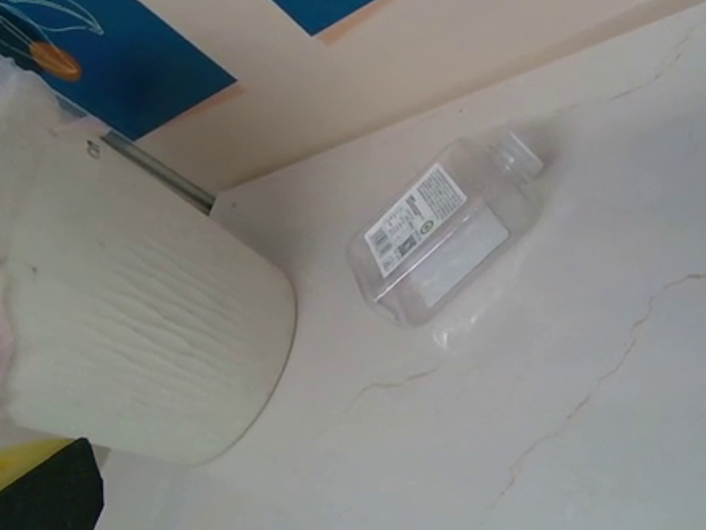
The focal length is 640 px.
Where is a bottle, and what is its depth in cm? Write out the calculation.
Position in the image: (465, 210)
Edge pixels: (367, 299), (530, 149)
Size in the image = sqrt((530 - 367)^2 + (299 - 149)^2) = 222 px
Physical size: about 16.0 cm
Distance = focal length * physical size / size in the image = 640 * 16.0 / 222 = 46.1 cm
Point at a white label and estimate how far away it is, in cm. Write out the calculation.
Position in the image: (432, 198)
Edge pixels: (374, 259), (452, 180)
Size in the image = sqrt((452 - 374)^2 + (259 - 180)^2) = 111 px
Physical size: about 8.5 cm
Distance = focal length * physical size / size in the image = 640 * 8.5 / 111 = 49.0 cm
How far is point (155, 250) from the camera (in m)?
0.500
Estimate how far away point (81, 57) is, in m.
0.705
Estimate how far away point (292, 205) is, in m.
0.732
